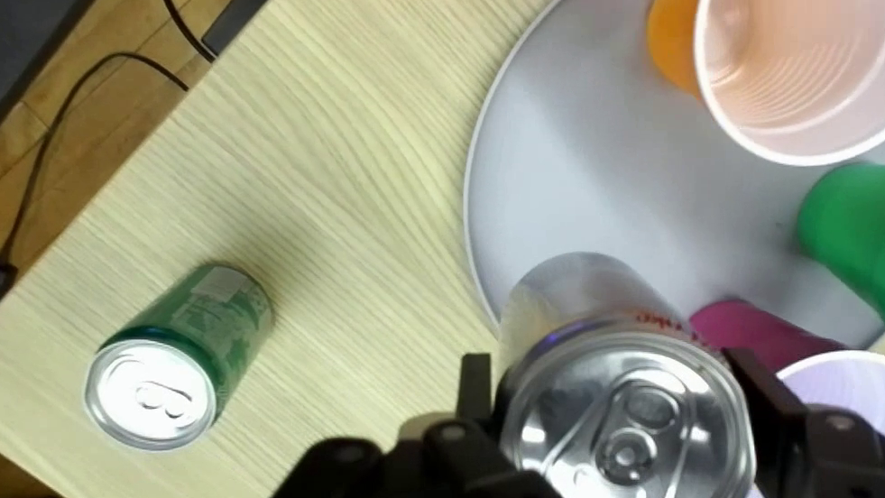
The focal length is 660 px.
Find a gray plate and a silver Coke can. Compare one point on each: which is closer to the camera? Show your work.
Gray plate: at (610, 173), depth ≈ 35.4 cm
Silver Coke can: at (622, 406), depth ≈ 14.3 cm
Depths: 14.3 < 35.4
Closer to the camera: silver Coke can
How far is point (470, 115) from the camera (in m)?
0.34
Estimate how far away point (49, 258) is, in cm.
36.4
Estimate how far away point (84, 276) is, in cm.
36.9
